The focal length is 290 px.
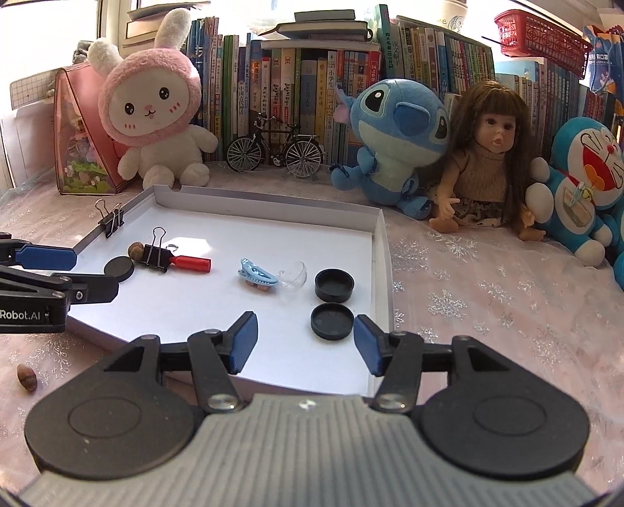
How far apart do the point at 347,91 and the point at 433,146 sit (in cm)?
19.7

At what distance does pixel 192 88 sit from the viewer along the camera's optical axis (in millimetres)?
357

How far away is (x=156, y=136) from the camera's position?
0.37m

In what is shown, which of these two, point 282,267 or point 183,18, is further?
point 183,18

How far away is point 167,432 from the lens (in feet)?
0.14

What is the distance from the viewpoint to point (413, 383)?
0.06m

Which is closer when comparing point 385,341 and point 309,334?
point 385,341

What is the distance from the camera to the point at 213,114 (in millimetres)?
477

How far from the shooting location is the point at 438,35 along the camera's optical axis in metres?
0.38

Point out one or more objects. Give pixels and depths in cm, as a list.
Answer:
- acorn (135, 250): 25.5 cm
- black cap (332, 322): 22.0 cm
- blue hair clip (256, 276): 24.5 cm
- binder clip (156, 256): 25.7 cm

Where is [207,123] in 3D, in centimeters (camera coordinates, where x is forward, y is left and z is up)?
(48.0, 18.7, 23.1)

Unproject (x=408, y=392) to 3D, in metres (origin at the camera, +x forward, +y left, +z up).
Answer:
(0.060, -0.024, -0.034)

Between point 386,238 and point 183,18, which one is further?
point 183,18

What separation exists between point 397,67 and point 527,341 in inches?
18.68

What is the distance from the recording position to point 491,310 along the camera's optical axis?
23.9cm

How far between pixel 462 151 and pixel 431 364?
0.38 meters

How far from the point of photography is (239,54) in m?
0.42

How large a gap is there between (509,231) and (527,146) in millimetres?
135
